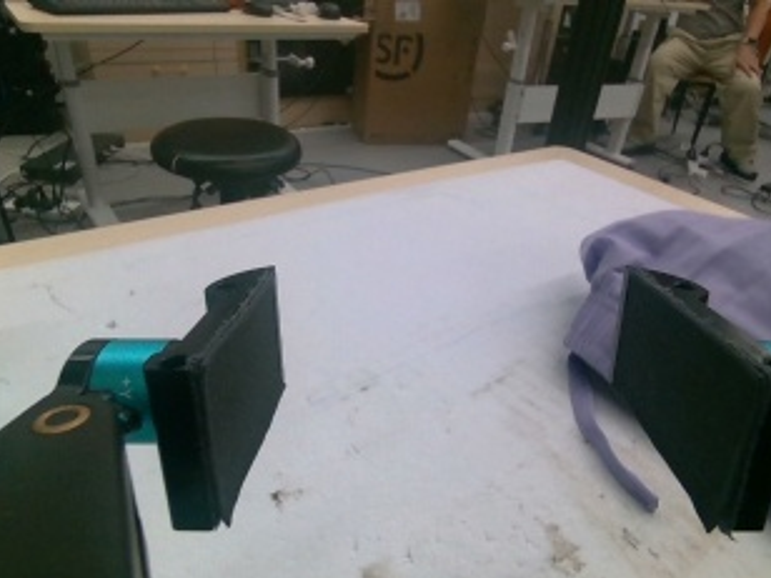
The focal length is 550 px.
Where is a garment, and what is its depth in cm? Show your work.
Pixel: (694, 56)
Edge pixels: (650, 64), (760, 88)
Apparent size = sqrt((760 - 650)^2 + (88 - 64)^2) = 113 px
Physical size: about 49.5 cm
Distance = focal length * physical size / apparent size = 550 * 49.5 / 113 = 240.9 cm
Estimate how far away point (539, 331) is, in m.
0.341
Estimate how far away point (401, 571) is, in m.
0.202
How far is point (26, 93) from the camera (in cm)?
223.5
